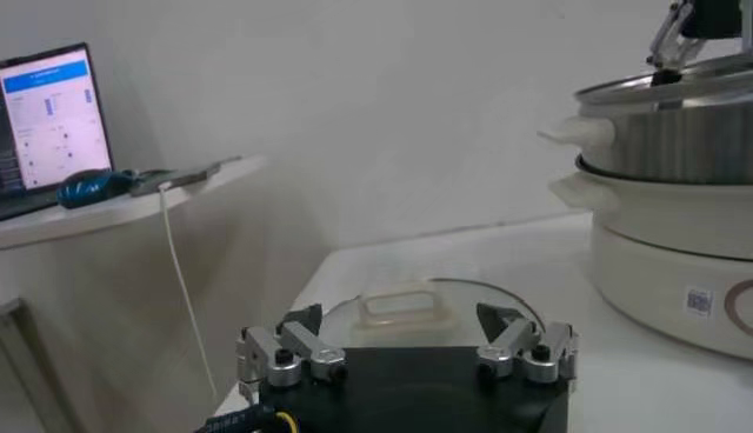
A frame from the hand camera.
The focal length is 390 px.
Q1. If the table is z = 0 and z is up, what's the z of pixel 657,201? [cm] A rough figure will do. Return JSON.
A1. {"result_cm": 13}

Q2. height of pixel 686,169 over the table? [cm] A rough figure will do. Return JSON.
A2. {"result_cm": 16}

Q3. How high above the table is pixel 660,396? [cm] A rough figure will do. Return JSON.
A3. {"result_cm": 0}

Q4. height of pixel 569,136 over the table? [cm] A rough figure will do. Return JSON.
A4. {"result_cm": 19}

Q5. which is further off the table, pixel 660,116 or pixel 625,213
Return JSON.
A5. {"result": "pixel 660,116"}

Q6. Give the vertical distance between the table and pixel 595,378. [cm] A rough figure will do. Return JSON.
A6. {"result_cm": 0}

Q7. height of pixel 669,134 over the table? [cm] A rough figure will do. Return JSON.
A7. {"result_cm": 19}

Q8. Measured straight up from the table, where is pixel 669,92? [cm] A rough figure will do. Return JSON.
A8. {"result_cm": 22}

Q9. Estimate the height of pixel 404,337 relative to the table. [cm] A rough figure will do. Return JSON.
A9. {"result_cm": 2}

